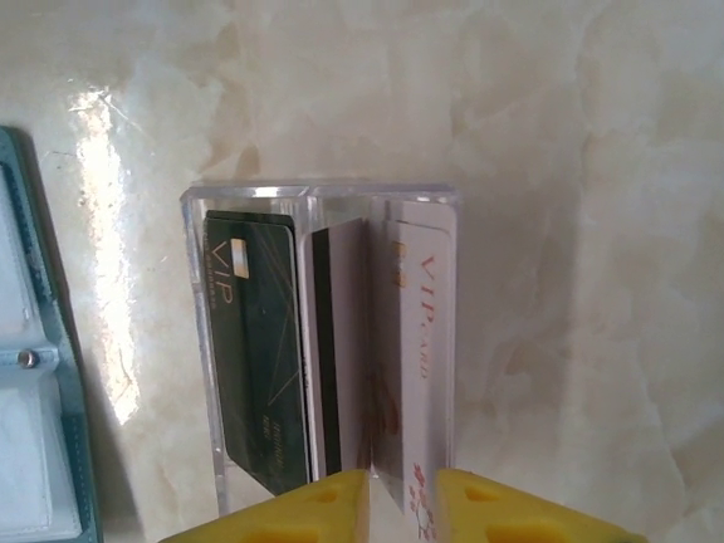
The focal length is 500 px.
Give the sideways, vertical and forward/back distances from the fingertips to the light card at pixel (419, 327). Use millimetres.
4 right; 16 up; 36 forward
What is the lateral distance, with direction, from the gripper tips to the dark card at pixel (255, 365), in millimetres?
43 left
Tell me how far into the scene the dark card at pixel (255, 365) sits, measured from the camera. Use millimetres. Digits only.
147
